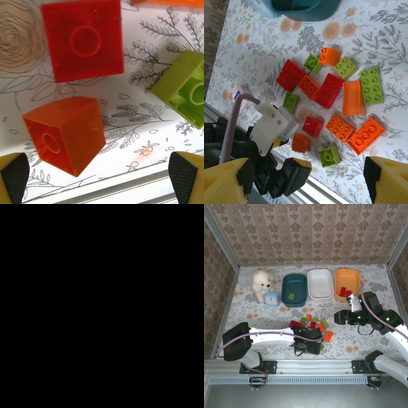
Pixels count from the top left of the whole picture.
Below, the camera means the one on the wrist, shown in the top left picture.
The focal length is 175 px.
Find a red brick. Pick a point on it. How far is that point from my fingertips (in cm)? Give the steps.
Where the fingertips would meet: at (98, 160), depth ≈ 9.4 cm
Red brick: at (83, 38), depth ≈ 7.3 cm
Ahead = object depth - fingertip depth = 7.3 - 9.4 = -2.1 cm
Right of the fingertips ≈ -0.7 cm
Down from the fingertips ≈ -5.9 cm
Total distance = sqrt(ahead^2 + right^2 + down^2) = sqrt((-2.1)^2 + (-0.7)^2 + (-5.9)^2) = 6.3 cm
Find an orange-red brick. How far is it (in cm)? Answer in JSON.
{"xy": [64, 134], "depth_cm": 7.9}
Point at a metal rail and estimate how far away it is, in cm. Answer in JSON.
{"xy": [129, 190], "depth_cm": 14.4}
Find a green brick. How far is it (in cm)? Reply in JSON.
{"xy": [194, 88], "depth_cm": 9.2}
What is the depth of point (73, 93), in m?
0.10
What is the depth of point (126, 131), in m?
0.12
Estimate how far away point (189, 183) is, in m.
0.07
